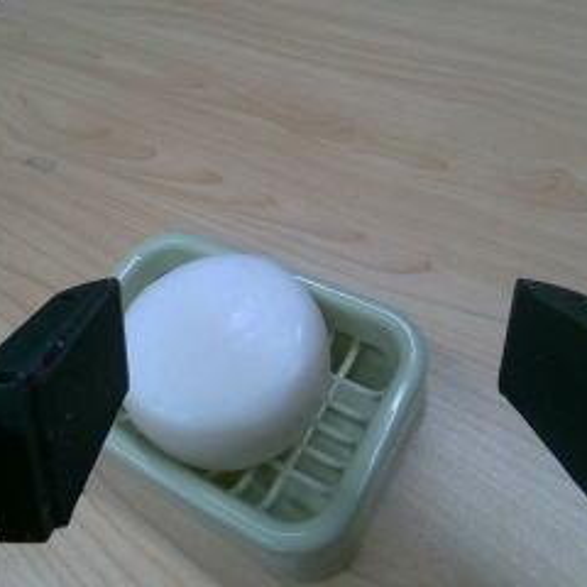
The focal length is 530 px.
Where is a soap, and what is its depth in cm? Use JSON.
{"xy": [226, 355], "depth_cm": 15.2}
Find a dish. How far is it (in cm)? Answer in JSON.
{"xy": [390, 350], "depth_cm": 17.1}
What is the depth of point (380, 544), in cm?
16.4
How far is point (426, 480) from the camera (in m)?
0.172
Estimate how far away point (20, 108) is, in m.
0.352
